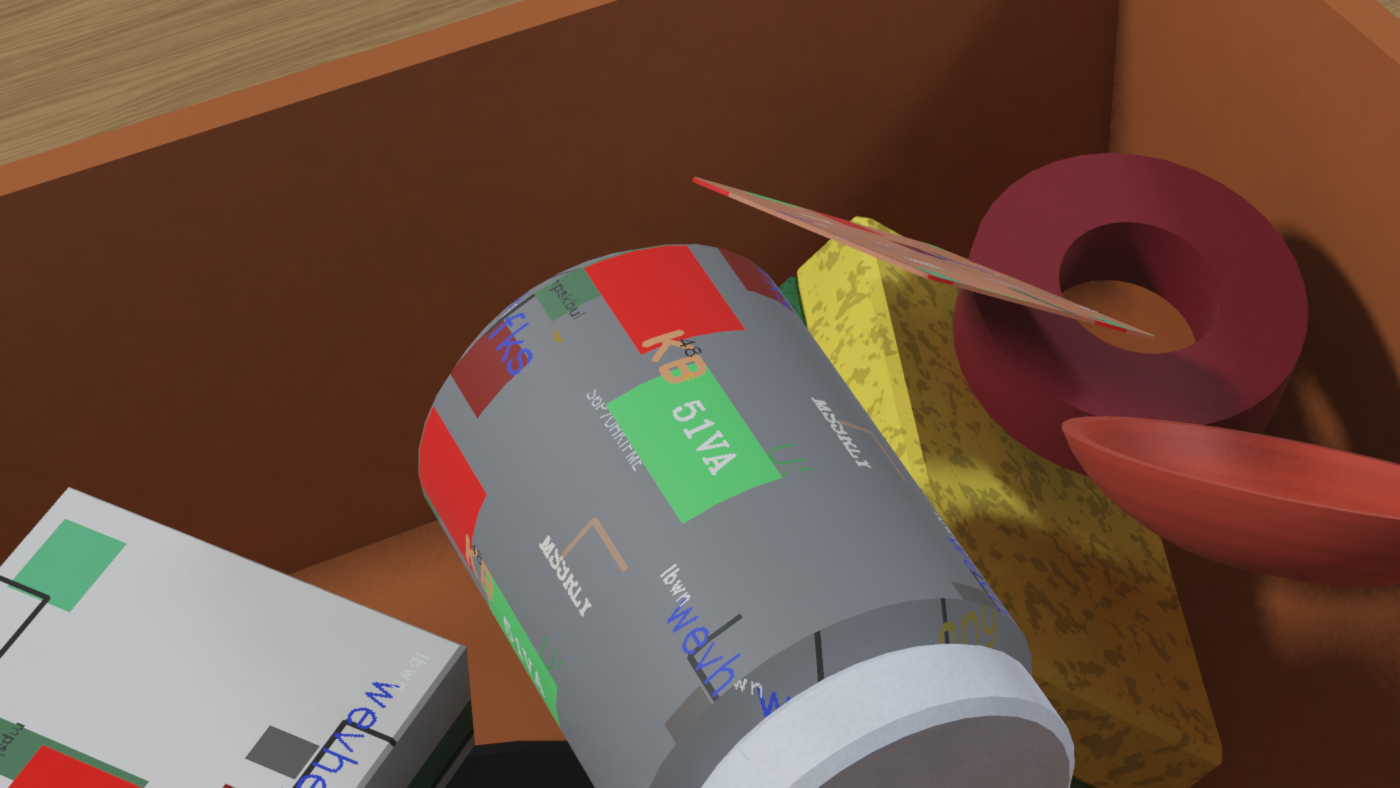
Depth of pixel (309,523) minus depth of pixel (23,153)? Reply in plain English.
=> Depth difference is -1.521 m.
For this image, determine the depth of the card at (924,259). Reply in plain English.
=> Approximately 0.651 m.
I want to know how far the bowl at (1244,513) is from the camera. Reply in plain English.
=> About 0.610 m from the camera.
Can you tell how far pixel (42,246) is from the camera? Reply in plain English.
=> 0.678 m.
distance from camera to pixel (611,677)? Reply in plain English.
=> Approximately 0.555 m.
